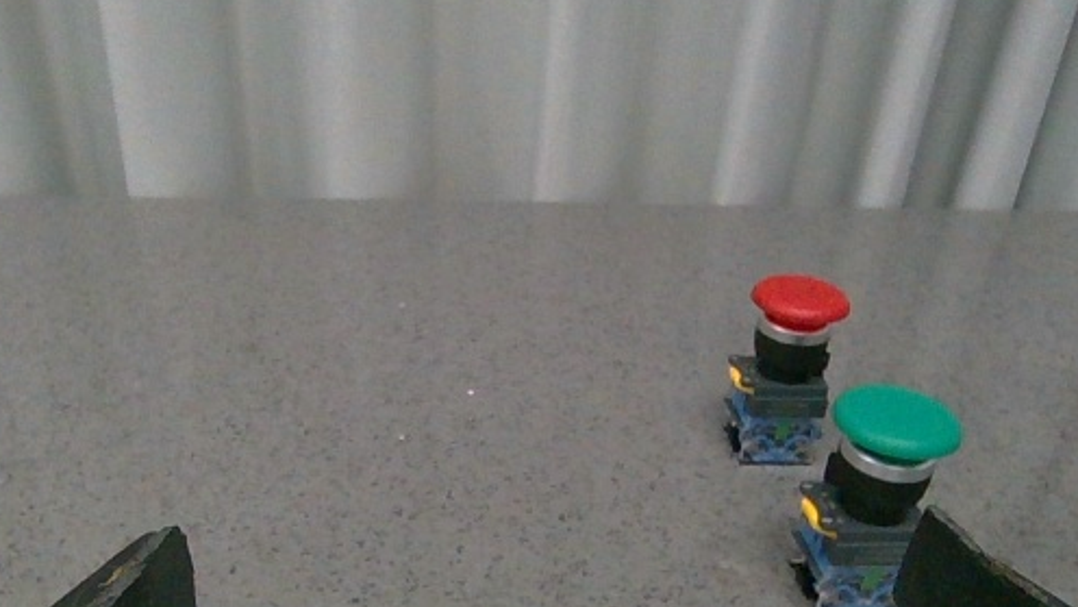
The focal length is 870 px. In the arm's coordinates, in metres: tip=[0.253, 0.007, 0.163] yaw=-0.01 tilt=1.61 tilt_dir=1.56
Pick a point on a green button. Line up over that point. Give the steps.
Green button: pixel (879, 494)
Where the gripper would land: below the picture
Offset right in the picture ≈ 0.129 m
Offset up in the picture ≈ 0.143 m
Picture right, in the arm's axes = (cos(yaw), sin(yaw)) = (cos(-0.01), sin(-0.01)) = (1.000, -0.010)
Picture up, in the arm's axes = (-sin(yaw), cos(yaw)) = (0.010, 1.000)
Move = offset right × picture right + offset up × picture up = 0.129 × (1.000, -0.010) + 0.143 × (0.010, 1.000) = (0.130, 0.142) m
Target = tip + move = (0.253, 0.007) + (0.130, 0.142) = (0.383, 0.149) m
Length of the move = √(0.130² + 0.142²) = 0.193 m
Lined up already (within 0.02 m)? 0.193 ≥ 0.02, so no
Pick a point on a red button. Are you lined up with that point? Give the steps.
Red button: pixel (785, 364)
Where the gripper would land: below the picture
Offset right in the picture ≈ 0.131 m
Offset up in the picture ≈ 0.235 m
Picture right, in the arm's axes = (cos(yaw), sin(yaw)) = (cos(-0.01), sin(-0.01)) = (1.000, -0.010)
Picture up, in the arm's axes = (-sin(yaw), cos(yaw)) = (0.010, 1.000)
Move = offset right × picture right + offset up × picture up = 0.131 × (1.000, -0.010) + 0.235 × (0.010, 1.000) = (0.133, 0.234) m
Target = tip + move = (0.253, 0.007) + (0.133, 0.234) = (0.386, 0.241) m
Length of the move = √(0.133² + 0.234²) = 0.269 m
Lined up (within 0.02 m)? 0.269 ≥ 0.02, so no
